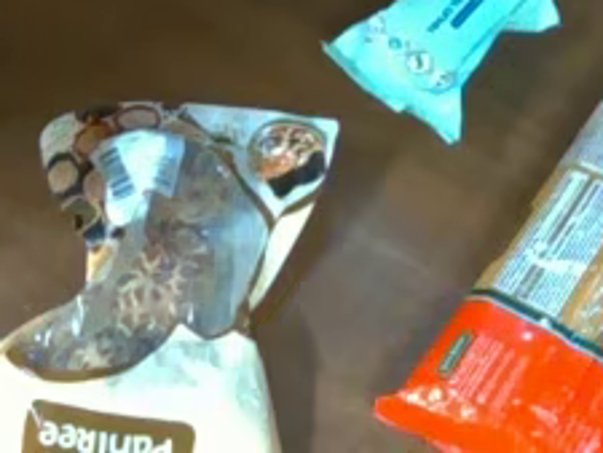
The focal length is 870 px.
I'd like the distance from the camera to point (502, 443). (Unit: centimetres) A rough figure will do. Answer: Around 34cm
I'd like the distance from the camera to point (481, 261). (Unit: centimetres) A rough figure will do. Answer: Around 41cm
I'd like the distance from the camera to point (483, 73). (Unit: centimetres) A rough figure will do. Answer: Around 47cm
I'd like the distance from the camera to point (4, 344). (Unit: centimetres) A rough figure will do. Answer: Around 36cm
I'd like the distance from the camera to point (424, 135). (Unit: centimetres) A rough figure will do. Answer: Around 45cm
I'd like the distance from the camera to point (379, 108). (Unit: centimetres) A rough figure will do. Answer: Around 46cm
